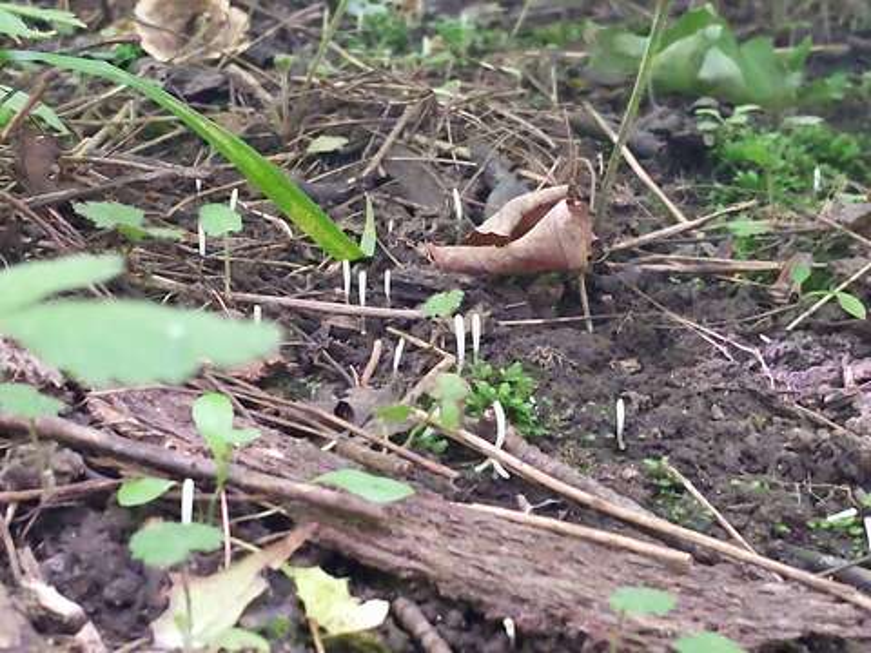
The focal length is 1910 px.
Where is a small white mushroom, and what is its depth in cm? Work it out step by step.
Position in the image: (459, 340)
Opposite edges: (459, 314), (461, 370)
Apparent size = sqrt((461 - 459)^2 + (370 - 314)^2) = 56 px
True size ≈ 2.2 cm
Depth = focal length * true size / apparent size = 1910 * 2.2 / 56 = 75.0 cm
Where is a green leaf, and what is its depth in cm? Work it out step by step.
Position in the image: (367, 485)
Opposite edges: (316, 477), (412, 494)
Apparent size = sqrt((412 - 316)^2 + (494 - 477)^2) = 97 px
True size ≈ 3.2 cm
Depth = focal length * true size / apparent size = 1910 * 3.2 / 97 = 63.0 cm
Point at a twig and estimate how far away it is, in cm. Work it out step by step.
Position in the image: (298, 302)
Opposite edges: (142, 280), (425, 316)
Apparent size = sqrt((425 - 142)^2 + (316 - 280)^2) = 285 px
True size ≈ 11.5 cm
Depth = focal length * true size / apparent size = 1910 * 11.5 / 285 = 77.1 cm
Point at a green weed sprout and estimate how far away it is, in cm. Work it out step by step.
Position in the image: (220, 436)
Opposite edges: (211, 521), (215, 392)
Apparent size = sqrt((215 - 211)^2 + (521 - 392)^2) = 129 px
True size ≈ 4.3 cm
Depth = focal length * true size / apparent size = 1910 * 4.3 / 129 = 63.7 cm
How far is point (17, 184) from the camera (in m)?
0.796
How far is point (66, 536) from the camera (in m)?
0.627
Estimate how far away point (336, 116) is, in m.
0.955
